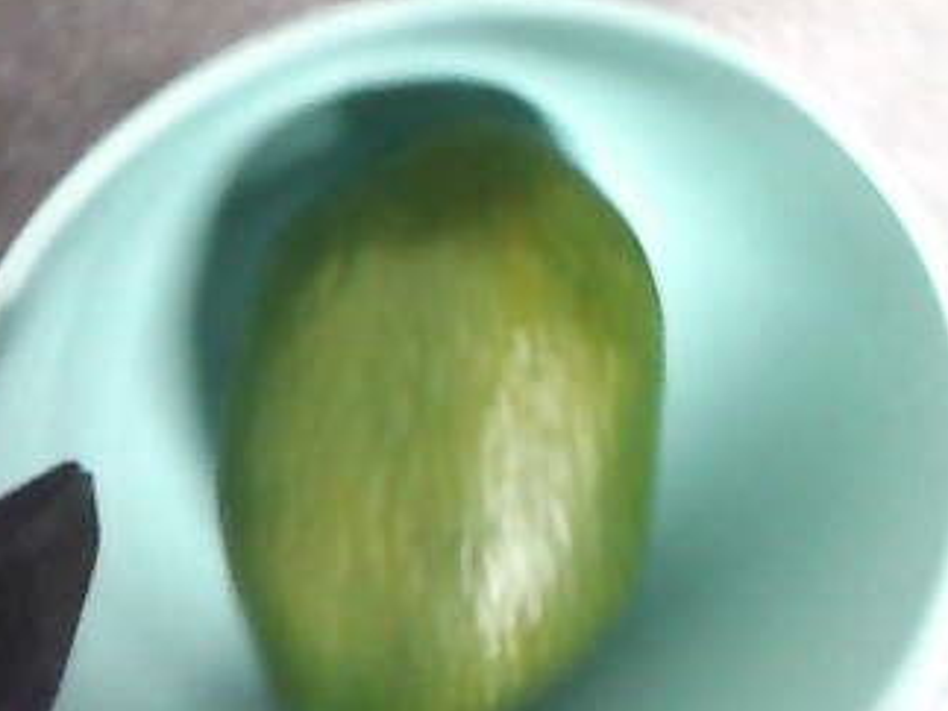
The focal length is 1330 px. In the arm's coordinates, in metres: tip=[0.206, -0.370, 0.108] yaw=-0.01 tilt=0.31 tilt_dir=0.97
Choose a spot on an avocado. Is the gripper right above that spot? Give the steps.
Avocado: pixel (441, 433)
Where the gripper would land: (548, 387)
Gap right in the picture ≈ -0.013 m
Gap up in the picture ≈ -0.005 m
Picture right, in the arm's axes = (cos(yaw), sin(yaw)) = (cos(-0.01), sin(-0.01)) = (1.000, -0.010)
Picture up, in the arm's axes = (-sin(yaw), cos(yaw)) = (0.010, 1.000)
Move = gap right × picture right + gap up × picture up = -0.013 × (1.000, -0.010) + (-0.005) × (0.010, 1.000) = (-0.013, -0.005) m
New position = tip + move = (0.206, -0.370) + (-0.013, -0.005) = (0.193, -0.375) m
Distance to move = √((-0.013)² + (-0.005)²) = 0.014 m
Lined up (within 0.02 m)? 0.014 < 0.02, so yes
